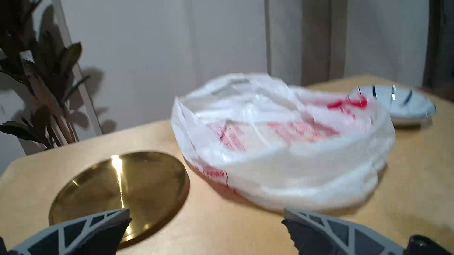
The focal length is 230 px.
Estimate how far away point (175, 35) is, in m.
1.544
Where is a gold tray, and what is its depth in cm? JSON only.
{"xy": [149, 183], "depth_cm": 38.6}
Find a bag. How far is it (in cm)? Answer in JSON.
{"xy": [288, 146], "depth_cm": 24.0}
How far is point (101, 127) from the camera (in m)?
1.675
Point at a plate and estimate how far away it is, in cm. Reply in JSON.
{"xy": [404, 103], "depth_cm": 50.3}
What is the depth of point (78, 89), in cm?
135.6
